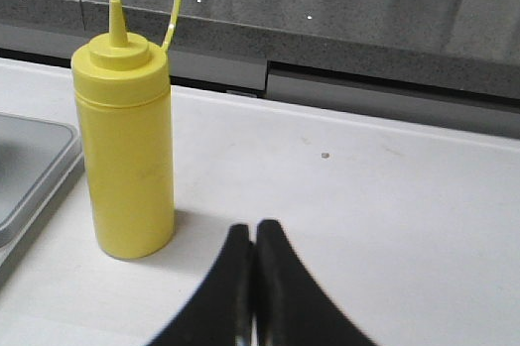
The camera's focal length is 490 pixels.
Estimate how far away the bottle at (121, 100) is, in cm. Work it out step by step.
Physical size ≈ 5.9 cm
Endpoints: (75, 97), (170, 104)
Apparent size = √((170 - 75)² + (104 - 97)²) = 95 px
Distance from the camera = focal length · physical size / apparent size = 490 · 5.9 / 95 = 30.4 cm
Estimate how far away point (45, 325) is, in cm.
33.7
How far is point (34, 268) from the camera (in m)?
0.373
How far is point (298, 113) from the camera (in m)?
0.581
